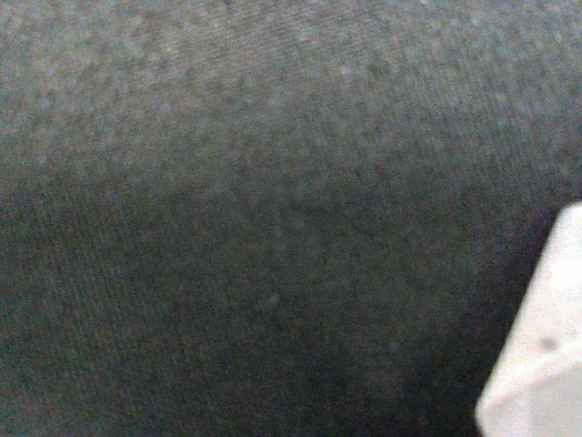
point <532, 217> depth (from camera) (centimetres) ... 4.8
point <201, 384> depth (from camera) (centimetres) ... 4.9
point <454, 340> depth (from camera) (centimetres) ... 4.9
